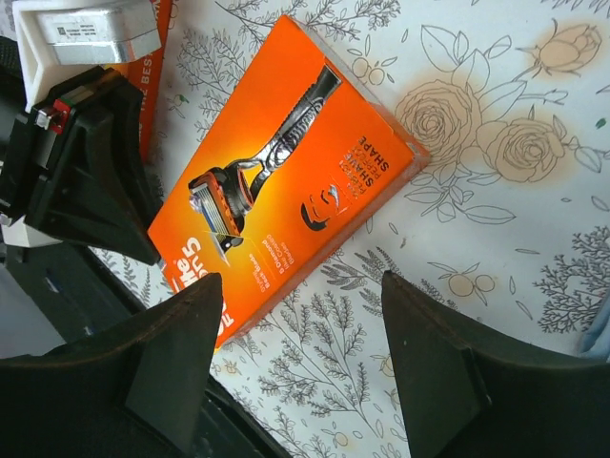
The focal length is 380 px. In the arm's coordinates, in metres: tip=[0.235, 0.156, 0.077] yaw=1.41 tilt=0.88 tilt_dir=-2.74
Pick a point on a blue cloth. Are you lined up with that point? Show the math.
Blue cloth: pixel (594, 347)
Where the gripper would land if it went straight down: (369, 252)
Offset right in the image ≈ 0.099 m
Offset up in the image ≈ -0.023 m
Image right, in the arm's axes = (cos(yaw), sin(yaw)) = (cos(1.41), sin(1.41)) = (0.160, 0.987)
Image up, in the arm's axes = (-sin(yaw), cos(yaw)) = (-0.987, 0.160)
Move = offset right × image right + offset up × image up = 0.099 × (0.160, 0.987) + (-0.023) × (-0.987, 0.160) = (0.039, 0.094) m
Target = tip + move = (0.235, 0.156) + (0.039, 0.094) = (0.274, 0.250) m
Length of the move = √(0.039² + 0.094²) = 0.102 m
Lined up (within 0.02 m)? 0.102 ≥ 0.02, so no
